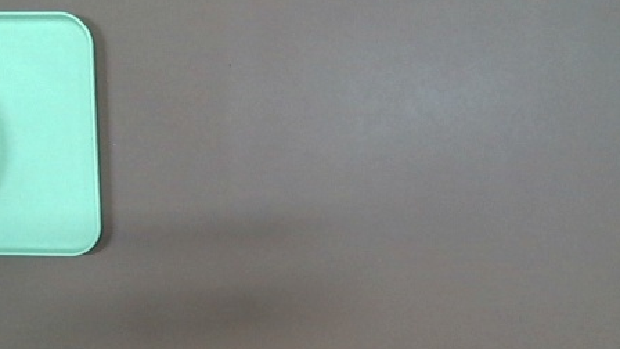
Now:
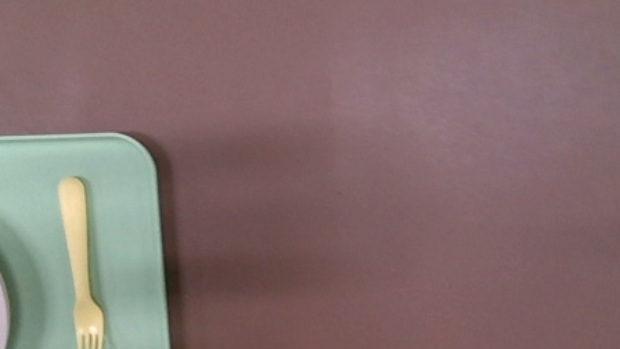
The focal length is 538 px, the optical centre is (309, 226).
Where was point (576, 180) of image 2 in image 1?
[400, 61]
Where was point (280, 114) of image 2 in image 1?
[187, 7]
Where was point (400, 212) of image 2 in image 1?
[274, 83]
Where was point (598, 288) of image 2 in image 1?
[419, 144]
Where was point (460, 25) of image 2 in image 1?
out of view
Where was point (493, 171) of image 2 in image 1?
[340, 53]
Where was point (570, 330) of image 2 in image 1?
[399, 176]
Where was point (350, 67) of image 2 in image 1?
out of view
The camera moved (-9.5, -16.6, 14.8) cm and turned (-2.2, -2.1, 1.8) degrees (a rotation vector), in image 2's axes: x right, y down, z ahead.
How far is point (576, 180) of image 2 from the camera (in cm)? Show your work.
Match in image 1: (400, 61)
Lens distortion: small
Corrected for the turn = (400, 61) rotated by (2.2, 2.1, -1.8) degrees = (416, 34)
Disparity in x = 416 - 576 = -160 px
Pixels from centre = 416 - 309 = 107 px
Depth = (focal length · move right - pixels from centre · move ahead) / disparity = (538 · (-9.5) - 107 · 14.8) / (-160) = (-5111 - 1583.6) / (-160) = -6694.6 / (-160) = 41.8 cm
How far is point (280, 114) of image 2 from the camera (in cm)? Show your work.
Match in image 1: (187, 7)
Lens distortion: small
Corrected for the turn = (187, 7) rotated by (2.2, 2.1, -1.8) degrees = (199, -12)
Disparity in y = -12 - 114 = -126 px
Pixels from centre = -12 - 226 = -238 px
Depth = (focal length · move down - pixels from centre · move ahead) / disparity = (538 · (-16.6) - (-238) · 14.8) / (-126) = (-8930.8 - (-3522.4)) / (-126) = -5408.4 / (-126) = 42.9 cm
